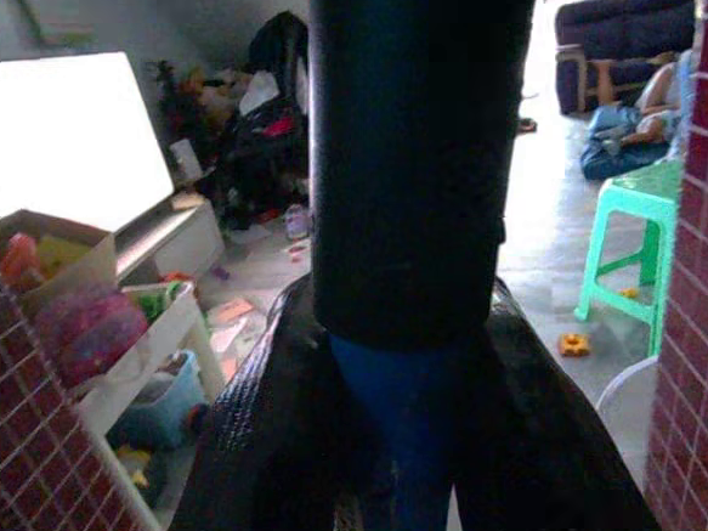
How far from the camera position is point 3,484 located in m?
0.66

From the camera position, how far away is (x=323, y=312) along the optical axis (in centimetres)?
6.5

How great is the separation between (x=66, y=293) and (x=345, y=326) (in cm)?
108.1

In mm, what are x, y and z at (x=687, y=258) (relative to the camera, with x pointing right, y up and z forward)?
(360, 8, 527)

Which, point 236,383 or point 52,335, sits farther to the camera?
point 52,335

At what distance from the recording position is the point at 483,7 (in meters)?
0.06

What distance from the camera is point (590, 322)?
1.42m

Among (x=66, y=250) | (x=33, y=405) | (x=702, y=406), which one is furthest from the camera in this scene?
(x=66, y=250)

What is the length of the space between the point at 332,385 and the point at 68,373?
1005mm

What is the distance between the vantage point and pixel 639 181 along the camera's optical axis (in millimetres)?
1259

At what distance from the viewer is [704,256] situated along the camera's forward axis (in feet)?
1.61

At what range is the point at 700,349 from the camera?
0.53 metres

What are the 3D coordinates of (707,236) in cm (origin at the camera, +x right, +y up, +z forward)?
(35.0, 2.9, 48.5)

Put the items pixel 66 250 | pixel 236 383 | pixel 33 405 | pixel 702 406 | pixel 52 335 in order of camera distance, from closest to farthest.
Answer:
pixel 236 383, pixel 702 406, pixel 33 405, pixel 52 335, pixel 66 250

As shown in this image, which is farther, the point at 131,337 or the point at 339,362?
the point at 131,337

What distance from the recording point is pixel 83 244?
114.6 centimetres

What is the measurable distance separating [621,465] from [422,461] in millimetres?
25

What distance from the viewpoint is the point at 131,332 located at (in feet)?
3.31

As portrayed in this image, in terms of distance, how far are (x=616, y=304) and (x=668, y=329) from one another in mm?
782

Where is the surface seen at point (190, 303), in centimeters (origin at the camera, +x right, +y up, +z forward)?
(-40.1, -9.2, 119.6)

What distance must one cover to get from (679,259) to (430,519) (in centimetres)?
58.9

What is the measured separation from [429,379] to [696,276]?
57.2cm

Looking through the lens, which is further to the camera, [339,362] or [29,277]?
[29,277]
